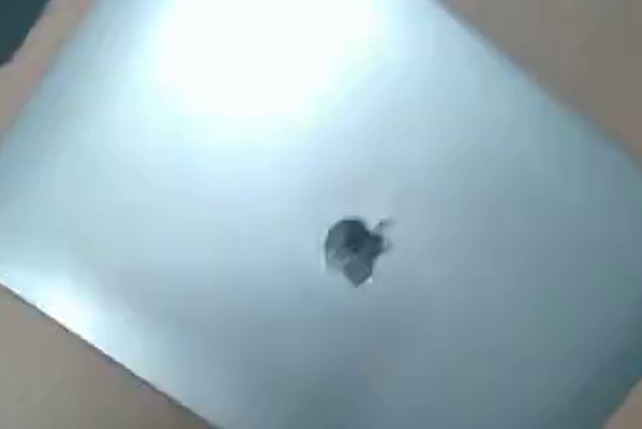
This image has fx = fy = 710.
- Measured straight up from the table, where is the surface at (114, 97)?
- 0.0 cm.
